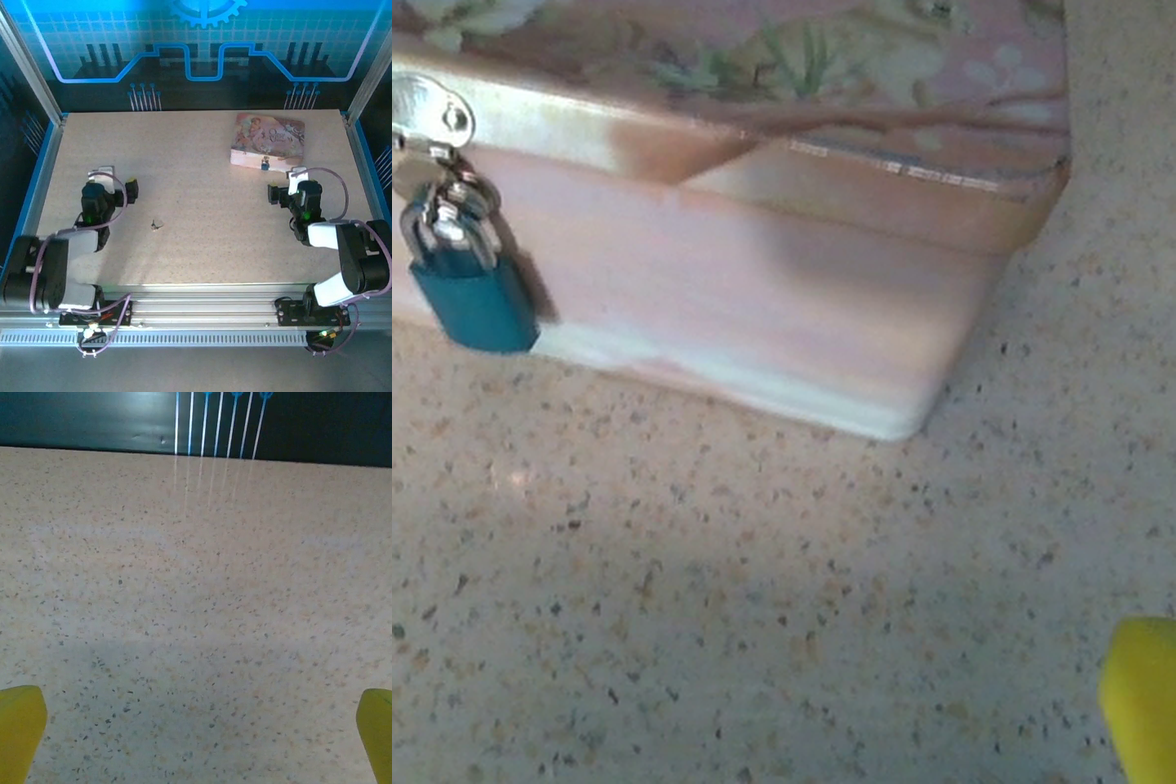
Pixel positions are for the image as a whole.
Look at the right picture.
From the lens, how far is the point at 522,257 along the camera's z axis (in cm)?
17.2

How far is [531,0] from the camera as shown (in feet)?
0.505

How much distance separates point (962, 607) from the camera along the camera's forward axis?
0.181m

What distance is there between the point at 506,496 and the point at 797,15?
12.6cm

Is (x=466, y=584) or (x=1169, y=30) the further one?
(x=1169, y=30)

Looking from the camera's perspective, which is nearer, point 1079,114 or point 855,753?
point 855,753

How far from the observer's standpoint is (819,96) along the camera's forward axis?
14.5 cm

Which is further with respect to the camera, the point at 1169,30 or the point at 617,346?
the point at 1169,30

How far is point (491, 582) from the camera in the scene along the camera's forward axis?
166mm

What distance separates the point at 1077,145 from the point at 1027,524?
0.550 feet

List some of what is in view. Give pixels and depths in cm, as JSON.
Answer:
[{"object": "pink illustrated box", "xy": [720, 284], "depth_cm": 16.9}, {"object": "padlock", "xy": [476, 294], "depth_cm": 17.1}]

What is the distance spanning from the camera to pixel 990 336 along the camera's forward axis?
23.3 cm

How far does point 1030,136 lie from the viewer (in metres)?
0.147

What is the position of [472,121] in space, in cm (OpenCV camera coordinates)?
(-6.0, -5.2, 14.2)

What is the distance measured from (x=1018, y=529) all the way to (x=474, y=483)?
0.132 m

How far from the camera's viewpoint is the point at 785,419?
204mm

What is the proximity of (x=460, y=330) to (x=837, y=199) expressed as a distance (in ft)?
0.324

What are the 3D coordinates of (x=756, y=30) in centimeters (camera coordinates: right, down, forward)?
(-0.6, -7.4, 15.6)
